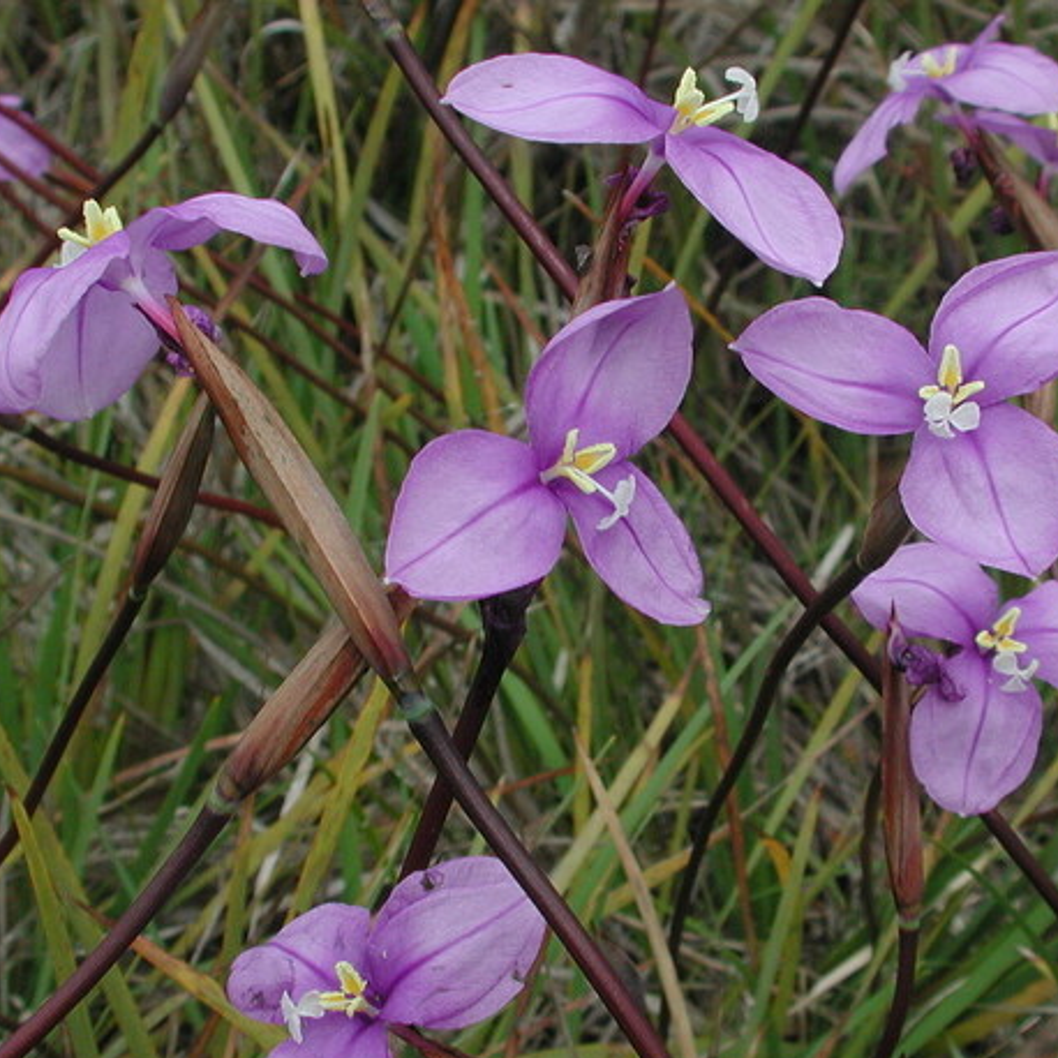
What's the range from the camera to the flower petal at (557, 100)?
28.7 cm
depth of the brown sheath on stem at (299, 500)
26.5 cm
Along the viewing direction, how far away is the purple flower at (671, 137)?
29.1 cm
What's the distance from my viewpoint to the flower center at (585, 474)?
27.9 cm
